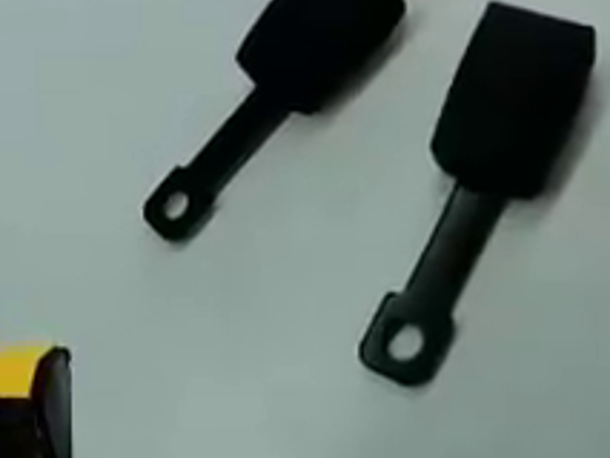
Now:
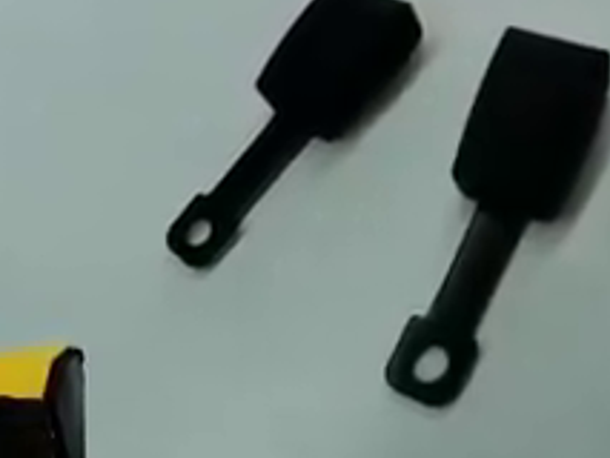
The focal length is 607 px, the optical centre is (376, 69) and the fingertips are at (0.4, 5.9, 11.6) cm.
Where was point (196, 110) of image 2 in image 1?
[180, 87]
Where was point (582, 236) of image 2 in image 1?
[564, 213]
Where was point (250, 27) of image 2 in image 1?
[234, 1]
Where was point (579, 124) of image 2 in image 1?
[562, 100]
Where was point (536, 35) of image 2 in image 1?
[519, 10]
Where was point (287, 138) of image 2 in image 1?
[267, 112]
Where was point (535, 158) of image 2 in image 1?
[516, 134]
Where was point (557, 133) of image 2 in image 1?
[539, 108]
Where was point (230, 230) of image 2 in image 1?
[207, 203]
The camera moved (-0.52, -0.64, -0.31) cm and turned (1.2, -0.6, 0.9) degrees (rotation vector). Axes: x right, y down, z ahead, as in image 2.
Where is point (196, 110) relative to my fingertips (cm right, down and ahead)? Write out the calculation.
Match in image 1: (180, 87)
Lens distortion: too large to triangulate
Depth ≈ 31.5 cm
Right of the camera ≈ -9.7 cm
Down from the camera ≈ 2.2 cm
Offset = (right, down, depth) - fingertips = (-9.7, 2.2, 31.5) - (0.4, 5.9, 11.6) = (-10.1, -3.7, 19.9) cm
Between the fingers? no
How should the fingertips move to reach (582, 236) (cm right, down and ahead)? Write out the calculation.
Match in image 1: (564, 213)
Lens distortion: too large to triangulate
Depth ≈ 22.8 cm
Right of the camera ≈ 8.3 cm
Down from the camera ≈ 6.7 cm
Offset = (right, down, depth) - fingertips = (8.3, 6.7, 22.8) - (0.4, 5.9, 11.6) = (7.9, 0.8, 11.2) cm
Between the fingers? no
